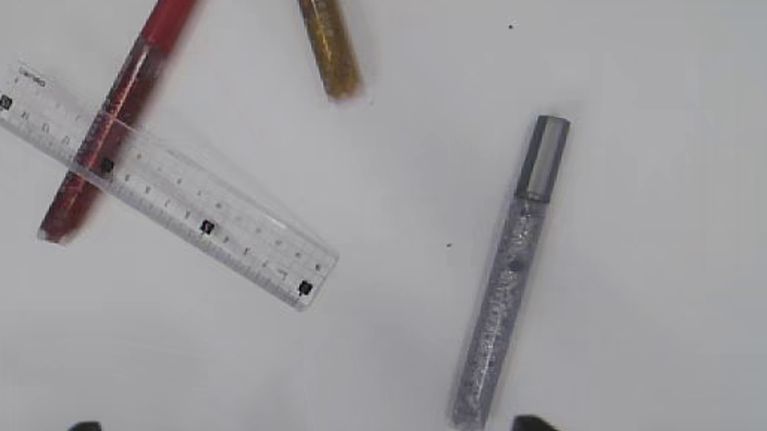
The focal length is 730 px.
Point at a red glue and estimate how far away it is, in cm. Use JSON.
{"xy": [121, 103], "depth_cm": 31.0}
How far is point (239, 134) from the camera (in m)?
0.314
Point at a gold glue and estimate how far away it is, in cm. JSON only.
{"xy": [322, 20], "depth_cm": 29.0}
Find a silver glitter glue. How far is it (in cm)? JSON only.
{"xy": [508, 273], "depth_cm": 28.8}
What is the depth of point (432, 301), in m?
0.306
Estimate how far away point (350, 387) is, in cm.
31.6
